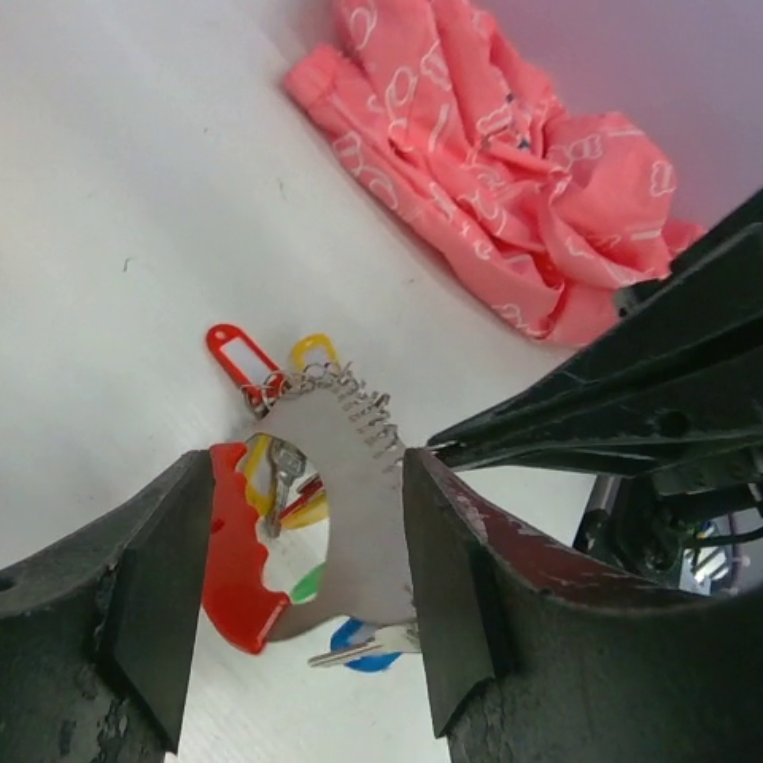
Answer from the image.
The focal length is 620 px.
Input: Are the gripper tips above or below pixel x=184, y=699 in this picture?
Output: The gripper tips appear above pixel x=184, y=699 in the picture.
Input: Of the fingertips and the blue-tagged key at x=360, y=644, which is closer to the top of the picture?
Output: The fingertips are nearer the top of the picture than the blue-tagged key at x=360, y=644.
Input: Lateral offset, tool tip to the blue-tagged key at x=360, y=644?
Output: Approximately 1.5 centimetres right.
